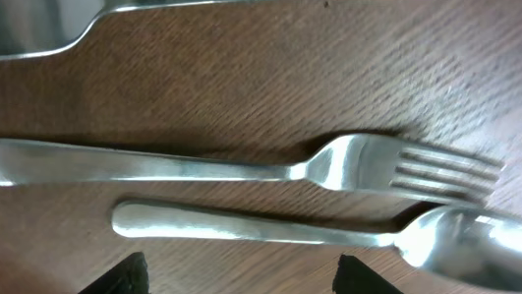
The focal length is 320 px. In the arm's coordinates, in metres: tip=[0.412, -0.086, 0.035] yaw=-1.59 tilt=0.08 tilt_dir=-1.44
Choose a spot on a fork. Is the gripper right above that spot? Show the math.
Fork: at (223, 164)
Spot straight below the gripper: (233, 194)
Error right in the image: about -0.003 m
Error up in the image: about 0.015 m
Image right, in the arm's axes = (cos(yaw), sin(yaw)) = (cos(-1.59), sin(-1.59)) = (-0.019, -1.000)
Image up, in the arm's axes = (-sin(yaw), cos(yaw)) = (1.000, -0.019)
Move = error right * image right + error up * image up = -0.003 * (-0.019, -1.000) + 0.015 * (1.000, -0.019) = (0.015, 0.003) m
New position = tip + move = (0.412, -0.086) + (0.015, 0.003) = (0.427, -0.083) m
Distance to move = sqrt(0.015^2 + 0.003^2) = 0.015 m
Lined up (within 0.02 m)? 0.015 < 0.02, so yes
